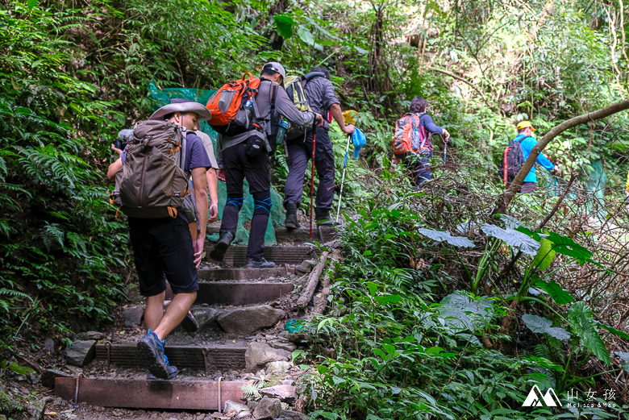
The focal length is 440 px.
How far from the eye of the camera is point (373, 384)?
2.71 meters

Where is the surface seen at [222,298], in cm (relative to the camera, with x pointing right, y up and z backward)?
(-96, -93, -467)

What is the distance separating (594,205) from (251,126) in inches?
138

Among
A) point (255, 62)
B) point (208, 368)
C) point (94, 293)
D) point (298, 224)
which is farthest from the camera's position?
point (255, 62)

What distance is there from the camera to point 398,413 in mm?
2697

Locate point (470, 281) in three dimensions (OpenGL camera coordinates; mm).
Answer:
(1382, -636, -3939)

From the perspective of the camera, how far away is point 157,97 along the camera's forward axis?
6.63 meters

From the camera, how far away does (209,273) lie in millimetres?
5039

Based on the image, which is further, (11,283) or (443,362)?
(11,283)

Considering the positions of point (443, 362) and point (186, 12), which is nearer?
point (443, 362)

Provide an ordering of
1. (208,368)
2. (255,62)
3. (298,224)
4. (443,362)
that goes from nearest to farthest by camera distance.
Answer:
(443,362), (208,368), (298,224), (255,62)

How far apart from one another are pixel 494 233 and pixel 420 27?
37.4 ft

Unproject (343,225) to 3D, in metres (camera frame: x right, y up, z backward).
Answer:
(0.34, -0.18, -5.29)

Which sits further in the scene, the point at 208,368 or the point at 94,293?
the point at 94,293

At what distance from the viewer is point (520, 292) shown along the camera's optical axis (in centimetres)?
349

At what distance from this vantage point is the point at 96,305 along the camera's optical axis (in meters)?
4.52

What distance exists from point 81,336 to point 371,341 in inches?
111

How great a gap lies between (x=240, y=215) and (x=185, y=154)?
282 centimetres

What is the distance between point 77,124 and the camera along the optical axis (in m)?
5.65

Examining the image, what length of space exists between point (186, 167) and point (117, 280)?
6.72ft

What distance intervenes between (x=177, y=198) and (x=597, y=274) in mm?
3787

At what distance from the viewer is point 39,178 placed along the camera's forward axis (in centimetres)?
434

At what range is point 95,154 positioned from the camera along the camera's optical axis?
5723 millimetres
